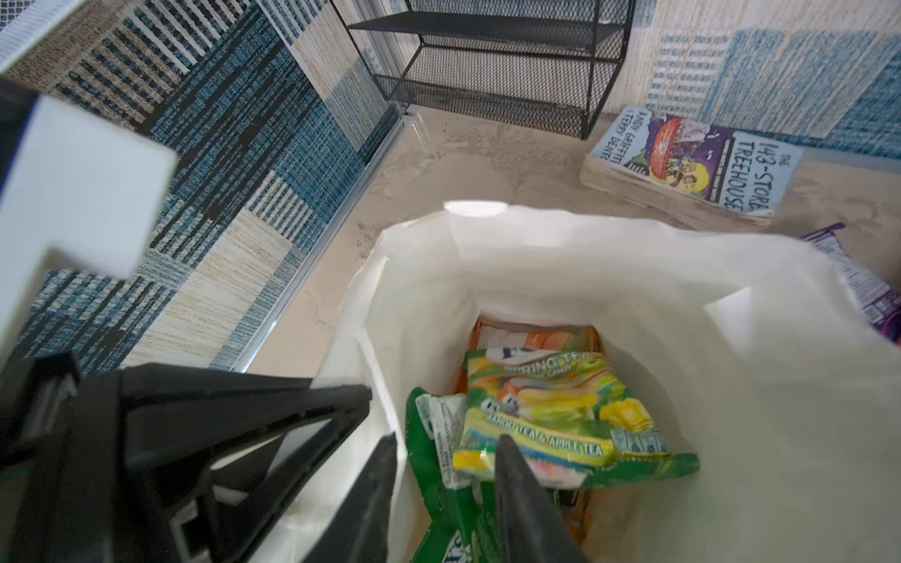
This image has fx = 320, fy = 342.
After mirroring the image top-to-bottom, on which side of the gripper, left or right, would the Spring Tea packet at [550, 409] sit? right
If a vertical line through the gripper splits the frame and I delete the piece holding the Spring Tea packet at [550, 409], is it the left or right piece that gets deleted? right
In pixel coordinates with the origin at the top-left and y increasing downward, which has the smaller y value: the Spring Tea packet at [550, 409] or the green packet at [442, 500]? the Spring Tea packet
